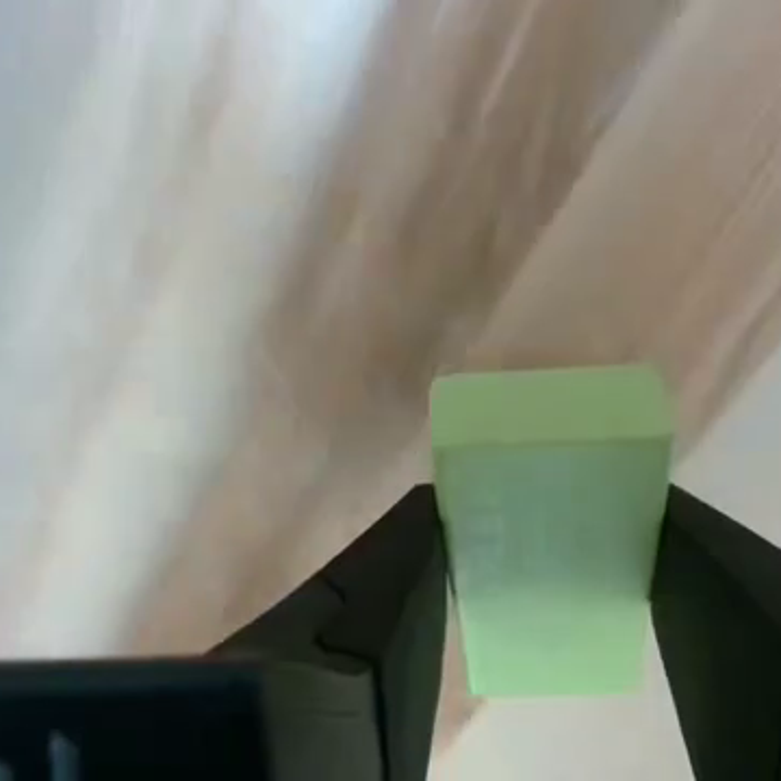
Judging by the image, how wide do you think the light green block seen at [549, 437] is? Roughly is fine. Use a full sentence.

The light green block seen at [549, 437] is roughly 1 in across.

